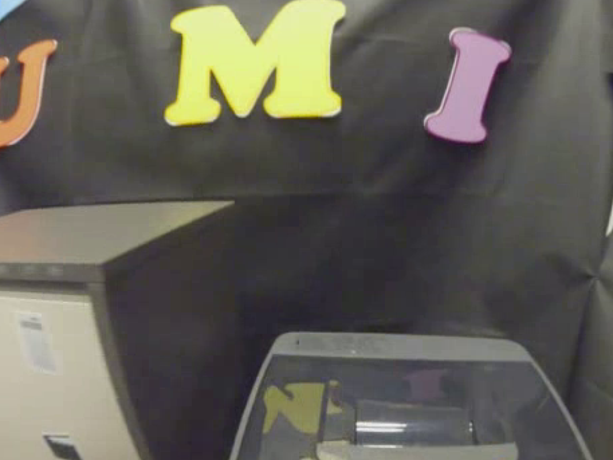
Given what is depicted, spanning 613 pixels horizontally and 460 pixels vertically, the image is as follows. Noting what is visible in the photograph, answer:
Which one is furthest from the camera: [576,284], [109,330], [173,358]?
[576,284]

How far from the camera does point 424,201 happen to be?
0.886 m

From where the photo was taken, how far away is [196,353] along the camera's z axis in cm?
44.4

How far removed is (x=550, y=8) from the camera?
0.742 metres

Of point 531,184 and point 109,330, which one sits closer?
point 109,330

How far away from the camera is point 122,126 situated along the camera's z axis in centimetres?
86.1

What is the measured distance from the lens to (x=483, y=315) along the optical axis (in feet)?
3.035

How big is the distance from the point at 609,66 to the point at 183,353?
37.99 inches

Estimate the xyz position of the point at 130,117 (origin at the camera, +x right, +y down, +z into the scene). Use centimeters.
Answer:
(-38.9, -29.3, 85.6)

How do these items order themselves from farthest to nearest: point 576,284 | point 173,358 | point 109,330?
point 576,284 → point 173,358 → point 109,330

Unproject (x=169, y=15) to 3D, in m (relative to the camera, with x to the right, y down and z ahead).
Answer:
(-0.327, -0.553, 0.798)

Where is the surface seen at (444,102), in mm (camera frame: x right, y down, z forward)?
(267, -313, 831)

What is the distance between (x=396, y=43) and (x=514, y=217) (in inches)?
19.65

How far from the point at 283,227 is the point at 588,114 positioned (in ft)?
2.304

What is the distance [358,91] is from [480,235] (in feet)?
1.442

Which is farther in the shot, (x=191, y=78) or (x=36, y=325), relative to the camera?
(x=191, y=78)

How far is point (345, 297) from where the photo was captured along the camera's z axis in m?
0.943

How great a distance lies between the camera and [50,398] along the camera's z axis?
307 mm

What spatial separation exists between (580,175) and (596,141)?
0.312ft

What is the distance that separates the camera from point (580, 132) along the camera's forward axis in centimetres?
75.7

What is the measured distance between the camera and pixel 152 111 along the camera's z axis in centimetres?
85.2

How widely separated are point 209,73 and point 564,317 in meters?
0.961
